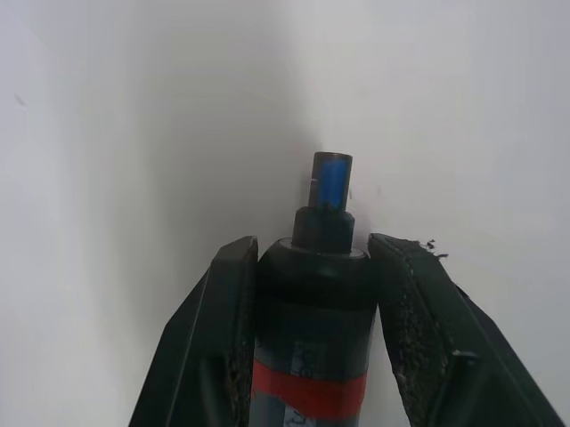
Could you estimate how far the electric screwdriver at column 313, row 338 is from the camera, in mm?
83
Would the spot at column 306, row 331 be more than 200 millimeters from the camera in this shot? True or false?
False
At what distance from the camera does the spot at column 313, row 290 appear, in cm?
8.3
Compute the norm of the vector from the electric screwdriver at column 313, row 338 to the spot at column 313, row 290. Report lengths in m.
0.012
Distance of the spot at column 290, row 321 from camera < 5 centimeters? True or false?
False
